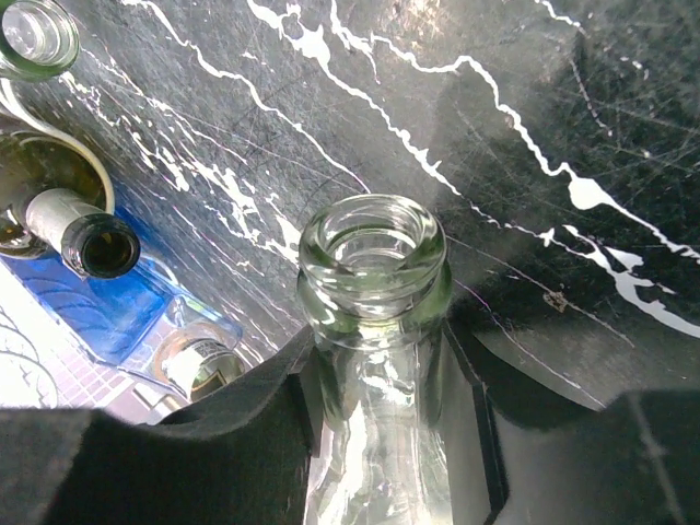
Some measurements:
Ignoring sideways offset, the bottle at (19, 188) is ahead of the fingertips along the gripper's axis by 111 mm.
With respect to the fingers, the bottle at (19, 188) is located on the left.
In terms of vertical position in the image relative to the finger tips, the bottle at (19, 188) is further up.
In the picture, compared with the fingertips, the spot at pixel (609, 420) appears lower.
